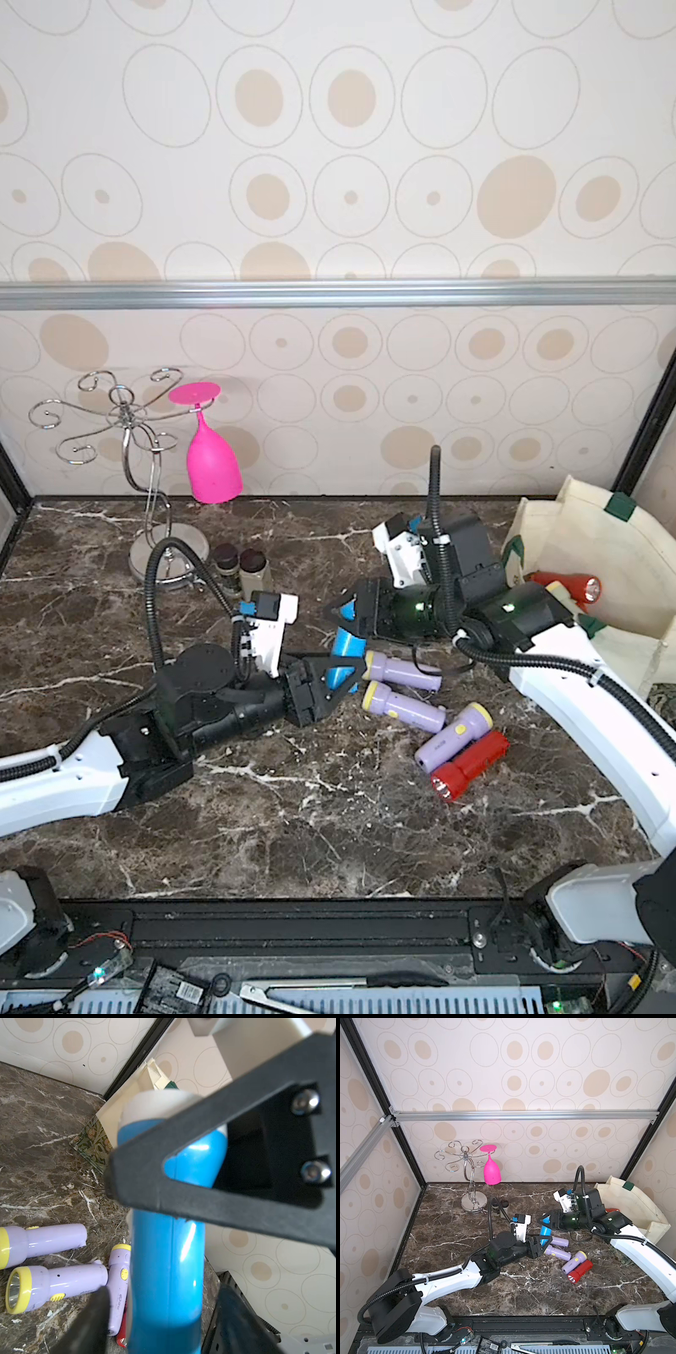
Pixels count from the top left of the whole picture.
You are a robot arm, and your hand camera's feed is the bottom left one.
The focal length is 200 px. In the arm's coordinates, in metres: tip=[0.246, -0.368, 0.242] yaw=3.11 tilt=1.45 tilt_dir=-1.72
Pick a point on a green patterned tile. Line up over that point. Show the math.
Green patterned tile: pixel (93, 1142)
Going straight down, the gripper lands at: (163, 1296)
Gap right in the picture ≈ -0.044 m
Gap up in the picture ≈ 0.366 m
Picture right, in the arm's axes = (cos(yaw), sin(yaw)) = (cos(3.11), sin(3.11)) = (-1.000, 0.032)
Picture up, in the arm's axes = (-sin(yaw), cos(yaw)) = (-0.032, -1.000)
Move = gap right × picture right + gap up × picture up = -0.044 × (-1.000, 0.032) + 0.366 × (-0.032, -1.000) = (0.032, -0.367) m
New position = tip + move = (0.246, -0.368) + (0.032, -0.367) = (0.278, -0.735) m
Length of the move = √(0.032² + (-0.367)²) = 0.368 m
Lined up before moving (within 0.02 m)? 0.368 ≥ 0.02, so no
